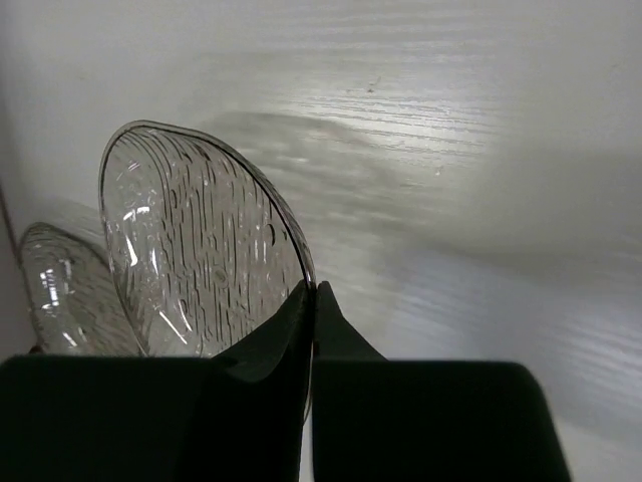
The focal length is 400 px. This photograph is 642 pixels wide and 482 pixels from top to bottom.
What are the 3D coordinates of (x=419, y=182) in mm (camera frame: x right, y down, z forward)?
(34, -21, 148)

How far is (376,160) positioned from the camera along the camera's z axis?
154 millimetres

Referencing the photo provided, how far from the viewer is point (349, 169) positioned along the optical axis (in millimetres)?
161

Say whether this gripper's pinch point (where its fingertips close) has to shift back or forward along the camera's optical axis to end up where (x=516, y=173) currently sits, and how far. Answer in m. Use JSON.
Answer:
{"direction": "back", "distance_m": 0.018}

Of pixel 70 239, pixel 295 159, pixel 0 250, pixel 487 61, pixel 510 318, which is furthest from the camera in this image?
pixel 0 250

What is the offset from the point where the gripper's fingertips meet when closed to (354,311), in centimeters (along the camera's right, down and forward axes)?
(1.7, 1.5, 3.1)

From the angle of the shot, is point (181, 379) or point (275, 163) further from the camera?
point (275, 163)

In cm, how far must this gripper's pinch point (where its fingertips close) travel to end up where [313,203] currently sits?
4.2

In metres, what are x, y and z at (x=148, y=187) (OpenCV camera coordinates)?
(-0.088, -0.025, 0.191)

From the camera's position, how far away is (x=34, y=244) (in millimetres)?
311

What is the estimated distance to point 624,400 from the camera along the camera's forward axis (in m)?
0.14

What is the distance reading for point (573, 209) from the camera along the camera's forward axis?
0.13 metres

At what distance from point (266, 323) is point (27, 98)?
0.877 feet

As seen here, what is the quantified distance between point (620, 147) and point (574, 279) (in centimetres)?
4.4

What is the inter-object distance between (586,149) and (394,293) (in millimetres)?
87

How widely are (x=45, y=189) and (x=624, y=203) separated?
33.7 cm

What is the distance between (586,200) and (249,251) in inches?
5.31

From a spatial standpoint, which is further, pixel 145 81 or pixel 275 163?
pixel 145 81

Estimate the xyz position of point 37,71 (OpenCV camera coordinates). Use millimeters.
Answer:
(-183, -104, 244)

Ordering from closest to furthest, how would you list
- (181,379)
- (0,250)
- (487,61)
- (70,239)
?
(181,379) < (487,61) < (70,239) < (0,250)

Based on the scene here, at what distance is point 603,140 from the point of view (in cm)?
11.7

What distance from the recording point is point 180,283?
19.8cm

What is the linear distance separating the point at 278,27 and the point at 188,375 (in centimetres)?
15.7

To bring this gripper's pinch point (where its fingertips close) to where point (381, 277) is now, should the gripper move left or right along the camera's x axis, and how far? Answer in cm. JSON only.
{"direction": "right", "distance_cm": 2.8}

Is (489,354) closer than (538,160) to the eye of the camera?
No

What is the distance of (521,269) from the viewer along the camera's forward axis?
0.14 metres

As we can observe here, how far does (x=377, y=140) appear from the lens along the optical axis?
15.1 cm
